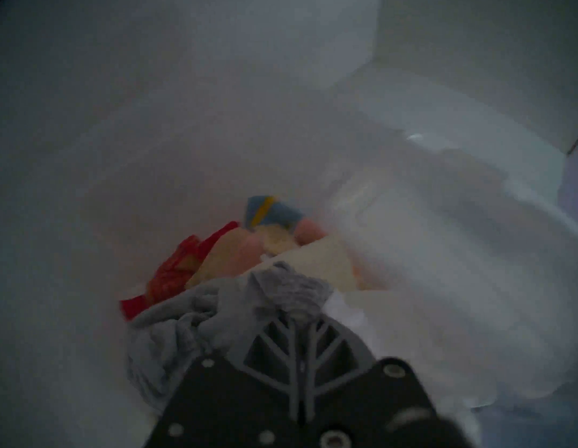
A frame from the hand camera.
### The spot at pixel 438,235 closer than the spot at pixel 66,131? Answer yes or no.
no

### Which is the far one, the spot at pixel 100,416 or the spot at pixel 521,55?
the spot at pixel 521,55

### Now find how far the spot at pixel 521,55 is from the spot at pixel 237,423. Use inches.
27.2 in

